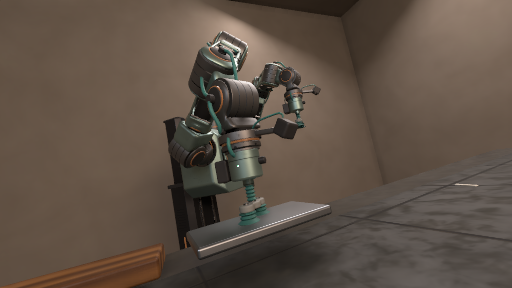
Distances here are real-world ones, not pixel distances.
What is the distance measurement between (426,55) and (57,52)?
9.886 ft

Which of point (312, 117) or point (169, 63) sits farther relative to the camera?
point (312, 117)

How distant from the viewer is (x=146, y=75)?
176.2 cm

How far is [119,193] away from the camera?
154.8 centimetres

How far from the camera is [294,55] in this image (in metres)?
2.42

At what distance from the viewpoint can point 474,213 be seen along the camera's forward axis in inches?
13.31

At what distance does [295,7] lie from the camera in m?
2.49

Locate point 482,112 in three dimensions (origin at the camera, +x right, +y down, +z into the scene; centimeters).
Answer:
(179.7, -25.0, 175.9)

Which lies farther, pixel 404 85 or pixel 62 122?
pixel 404 85

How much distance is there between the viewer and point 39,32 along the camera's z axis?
1530 millimetres

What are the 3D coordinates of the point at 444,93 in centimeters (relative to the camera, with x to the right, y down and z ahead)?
(167.1, -44.8, 196.6)

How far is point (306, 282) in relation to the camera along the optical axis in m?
0.24

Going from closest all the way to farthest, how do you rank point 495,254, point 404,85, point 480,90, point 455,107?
point 495,254 → point 480,90 → point 455,107 → point 404,85

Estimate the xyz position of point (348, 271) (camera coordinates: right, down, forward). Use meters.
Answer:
(0.103, 0.141, 0.246)

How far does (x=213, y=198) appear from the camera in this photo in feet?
3.61

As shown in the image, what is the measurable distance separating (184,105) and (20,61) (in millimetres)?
1054

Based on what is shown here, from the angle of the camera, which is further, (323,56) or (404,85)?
(323,56)

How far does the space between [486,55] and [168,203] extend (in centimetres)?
266.8

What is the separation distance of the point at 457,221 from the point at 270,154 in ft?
5.79

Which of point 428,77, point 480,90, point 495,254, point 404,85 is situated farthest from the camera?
point 404,85

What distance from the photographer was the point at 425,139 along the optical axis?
7.052 feet

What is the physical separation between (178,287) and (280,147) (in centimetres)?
188.6

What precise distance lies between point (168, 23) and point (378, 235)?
2183 millimetres
